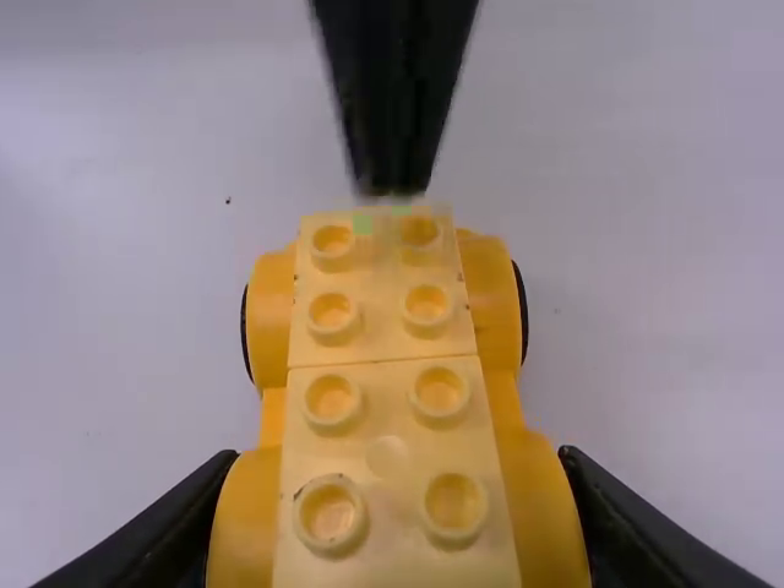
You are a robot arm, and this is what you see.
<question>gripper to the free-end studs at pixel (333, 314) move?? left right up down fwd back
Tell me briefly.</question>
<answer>1.1 centimetres left, 3.4 centimetres up and 0.4 centimetres forward, relative to the hand.</answer>
